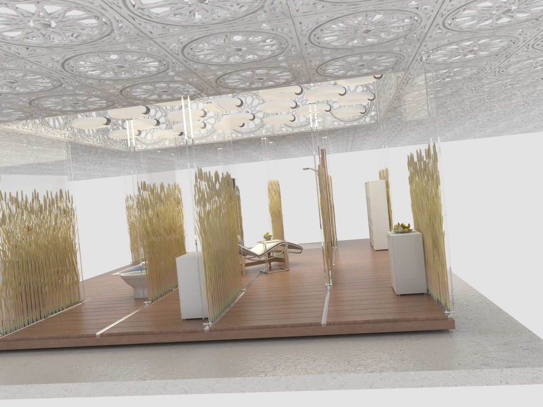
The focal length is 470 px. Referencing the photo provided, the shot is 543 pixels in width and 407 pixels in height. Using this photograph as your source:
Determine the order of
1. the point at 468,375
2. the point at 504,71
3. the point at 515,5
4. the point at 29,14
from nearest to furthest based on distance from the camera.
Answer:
the point at 29,14
the point at 468,375
the point at 515,5
the point at 504,71

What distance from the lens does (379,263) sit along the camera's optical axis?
820 cm

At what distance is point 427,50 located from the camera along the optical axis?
17.1ft

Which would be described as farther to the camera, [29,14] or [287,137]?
[287,137]

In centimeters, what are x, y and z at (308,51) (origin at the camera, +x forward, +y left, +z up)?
(487, -39, 157)

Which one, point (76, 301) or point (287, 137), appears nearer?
point (76, 301)

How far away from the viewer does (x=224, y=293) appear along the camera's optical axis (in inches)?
223

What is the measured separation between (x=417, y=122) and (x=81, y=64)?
3.60m

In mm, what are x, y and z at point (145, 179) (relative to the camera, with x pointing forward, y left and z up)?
(6738, 1805, 338)

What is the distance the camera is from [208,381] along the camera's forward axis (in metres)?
4.02

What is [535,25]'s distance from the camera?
4.69 m

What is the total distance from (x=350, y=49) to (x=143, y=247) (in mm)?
3764

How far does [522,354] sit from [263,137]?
27.5 feet

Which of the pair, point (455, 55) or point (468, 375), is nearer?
point (468, 375)

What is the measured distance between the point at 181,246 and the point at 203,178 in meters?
2.97

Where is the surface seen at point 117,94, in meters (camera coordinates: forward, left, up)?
(5.89, 1.93, 1.37)

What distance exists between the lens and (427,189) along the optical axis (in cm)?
501

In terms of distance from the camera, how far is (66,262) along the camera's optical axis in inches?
267

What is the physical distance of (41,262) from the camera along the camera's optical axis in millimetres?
6229

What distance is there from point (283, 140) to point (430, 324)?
27.7 ft

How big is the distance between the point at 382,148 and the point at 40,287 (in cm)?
698

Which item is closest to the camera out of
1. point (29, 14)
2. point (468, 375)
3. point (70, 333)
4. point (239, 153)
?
point (29, 14)

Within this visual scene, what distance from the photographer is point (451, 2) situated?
389 cm
